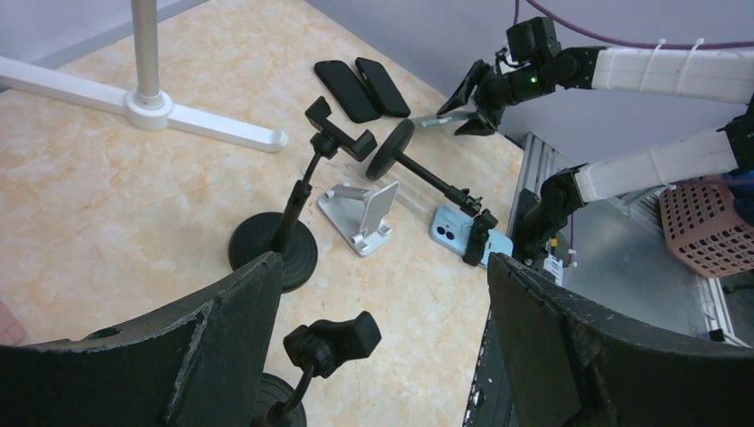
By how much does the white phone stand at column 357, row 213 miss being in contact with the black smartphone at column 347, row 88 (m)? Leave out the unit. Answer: 0.18
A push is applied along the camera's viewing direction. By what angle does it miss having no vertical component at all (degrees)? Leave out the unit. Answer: 50
